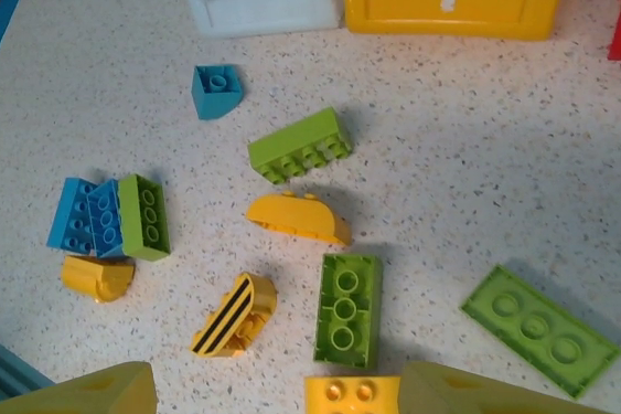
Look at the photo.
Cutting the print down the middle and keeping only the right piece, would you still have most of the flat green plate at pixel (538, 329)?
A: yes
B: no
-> A
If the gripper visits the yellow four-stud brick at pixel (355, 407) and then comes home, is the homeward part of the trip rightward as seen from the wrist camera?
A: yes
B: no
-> B
